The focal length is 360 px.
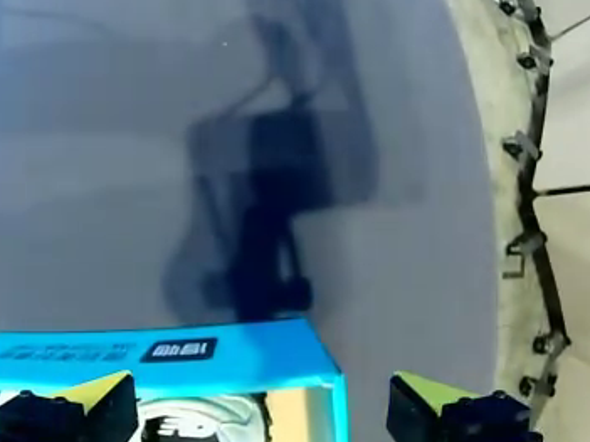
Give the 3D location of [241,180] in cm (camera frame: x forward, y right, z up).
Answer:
(33.4, -5.1, 3.9)

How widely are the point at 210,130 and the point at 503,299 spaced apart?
4.395ft

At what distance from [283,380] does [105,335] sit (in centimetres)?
20.6

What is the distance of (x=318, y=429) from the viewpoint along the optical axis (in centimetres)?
26.5

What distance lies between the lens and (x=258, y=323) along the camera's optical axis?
0.323 metres

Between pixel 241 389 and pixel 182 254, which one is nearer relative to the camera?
pixel 241 389

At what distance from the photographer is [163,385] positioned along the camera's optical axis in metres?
0.189

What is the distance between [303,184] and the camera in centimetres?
34.1

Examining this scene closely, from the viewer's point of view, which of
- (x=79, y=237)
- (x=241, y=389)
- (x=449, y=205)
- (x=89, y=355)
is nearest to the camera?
(x=241, y=389)

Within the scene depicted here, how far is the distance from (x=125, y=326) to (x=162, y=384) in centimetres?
15.1

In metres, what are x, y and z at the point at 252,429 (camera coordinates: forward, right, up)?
(0.236, -0.030, -0.158)

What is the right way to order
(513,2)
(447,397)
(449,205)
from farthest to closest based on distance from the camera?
(513,2)
(449,205)
(447,397)

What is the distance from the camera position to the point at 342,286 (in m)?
0.342

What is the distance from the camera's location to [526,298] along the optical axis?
4.080 feet

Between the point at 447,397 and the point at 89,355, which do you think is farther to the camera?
the point at 89,355

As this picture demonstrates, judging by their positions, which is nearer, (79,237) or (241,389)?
(241,389)

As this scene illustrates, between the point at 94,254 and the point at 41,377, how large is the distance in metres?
0.151

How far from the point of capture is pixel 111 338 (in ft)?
0.940

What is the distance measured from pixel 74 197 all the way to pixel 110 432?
30.4cm

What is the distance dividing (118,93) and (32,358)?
0.272 metres

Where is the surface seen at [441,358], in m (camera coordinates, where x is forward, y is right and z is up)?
(0.354, 0.167, -0.151)

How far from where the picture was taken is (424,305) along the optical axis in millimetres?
353

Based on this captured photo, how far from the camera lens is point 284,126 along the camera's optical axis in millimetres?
341
